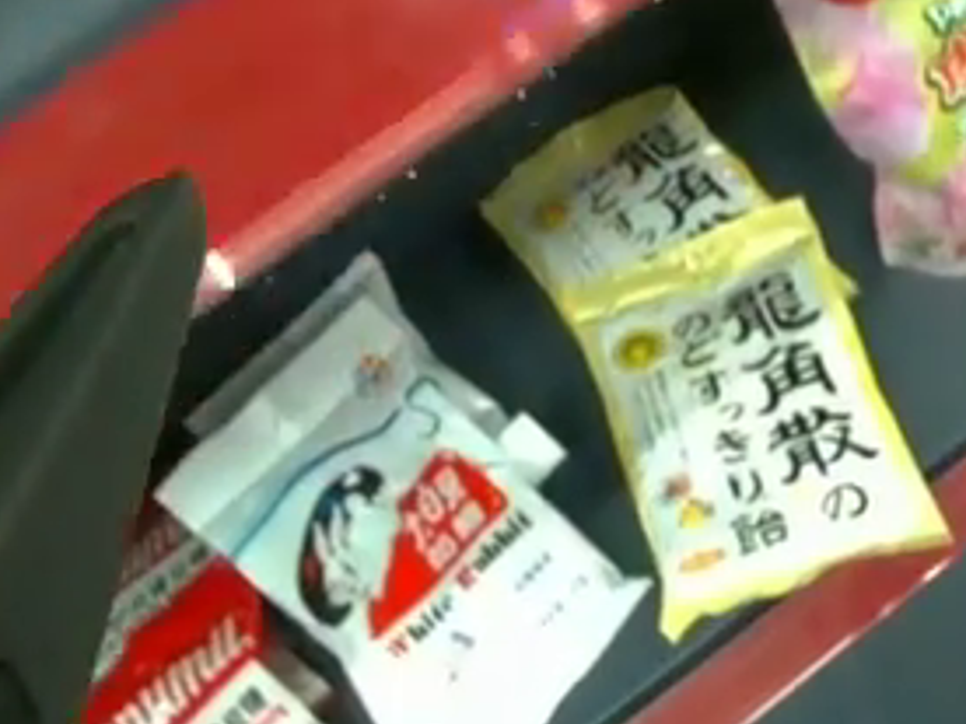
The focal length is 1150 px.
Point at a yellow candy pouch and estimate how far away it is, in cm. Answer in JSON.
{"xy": [775, 487], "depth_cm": 51.5}
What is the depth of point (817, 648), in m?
0.529
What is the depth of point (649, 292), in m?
0.595
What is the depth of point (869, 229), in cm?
60.0
